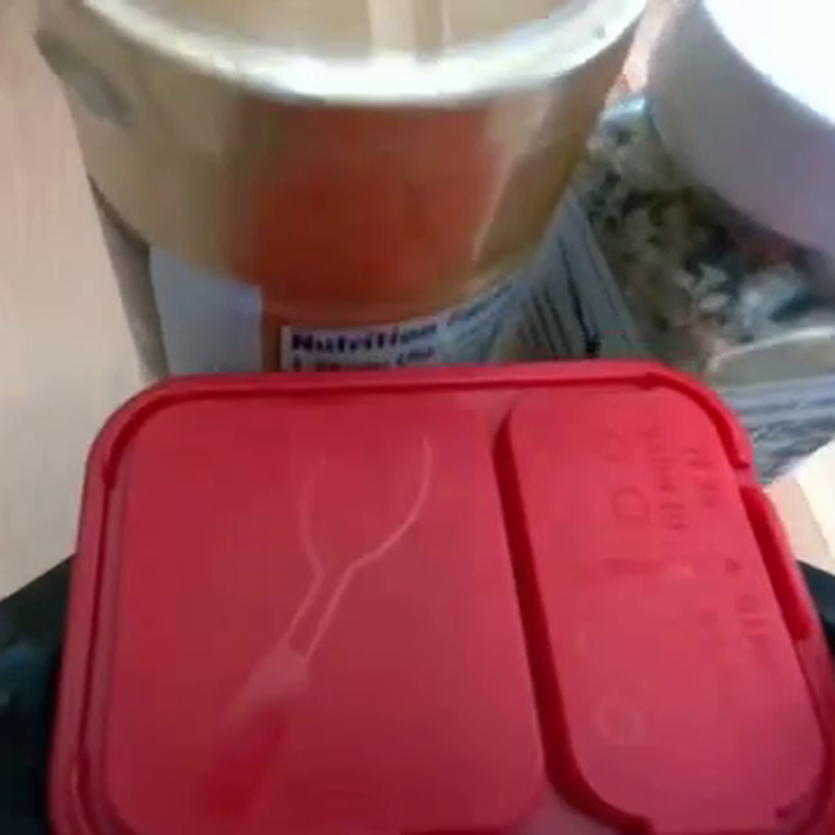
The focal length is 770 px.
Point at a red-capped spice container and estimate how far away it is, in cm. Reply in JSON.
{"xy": [443, 580], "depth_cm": 6.5}
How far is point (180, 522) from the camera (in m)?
0.067
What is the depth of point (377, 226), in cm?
6.5
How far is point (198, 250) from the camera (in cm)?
7.2
